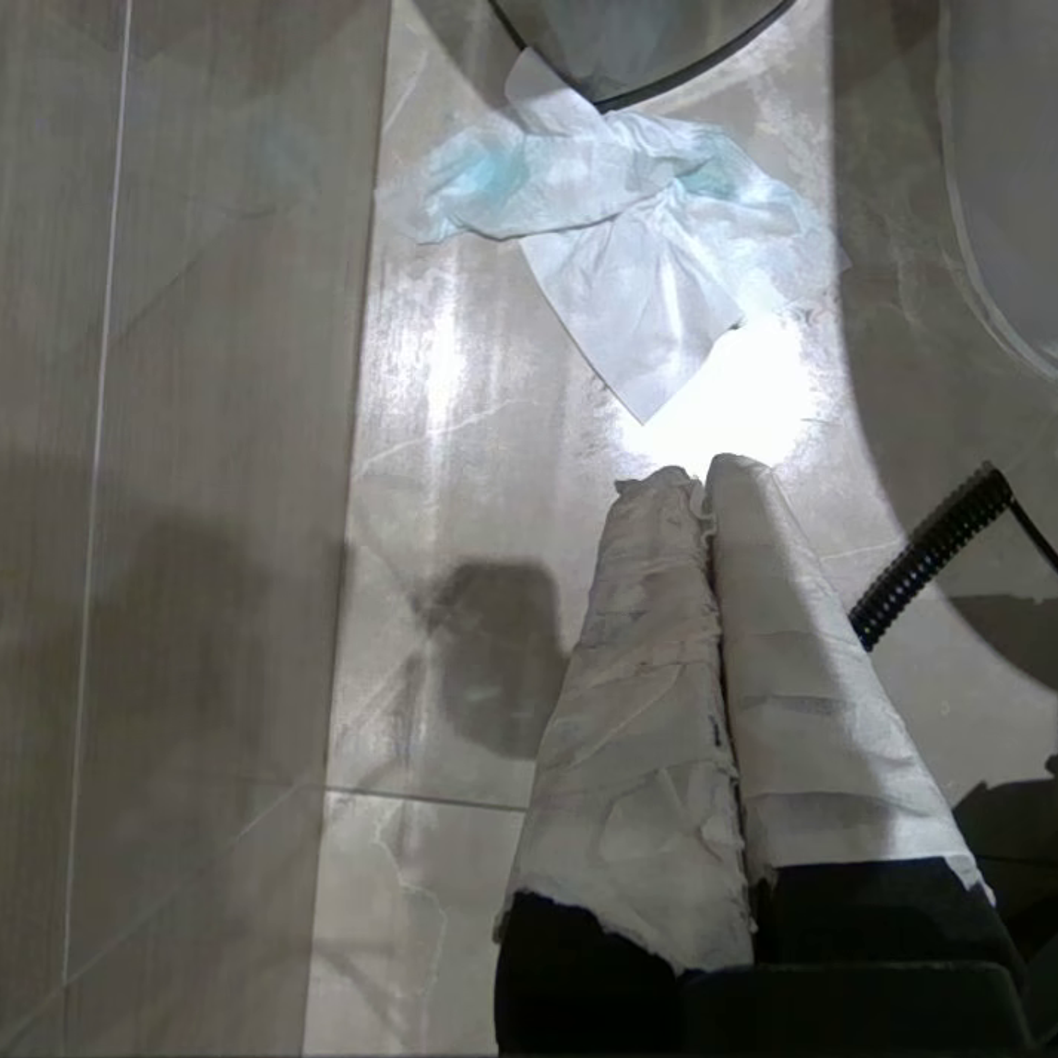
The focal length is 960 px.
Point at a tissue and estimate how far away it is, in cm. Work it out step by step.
Pixel: (674, 242)
Opposite edges: (553, 306), (698, 123)
Apparent size = √((698 - 553)² + (306 - 123)²) = 233 px
True size ≈ 14.0 cm
Depth = focal length × true size / apparent size = 960 × 14.0 / 233 = 57.7 cm
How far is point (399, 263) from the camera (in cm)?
59.2
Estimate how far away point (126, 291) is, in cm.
33.1
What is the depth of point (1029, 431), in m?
0.599
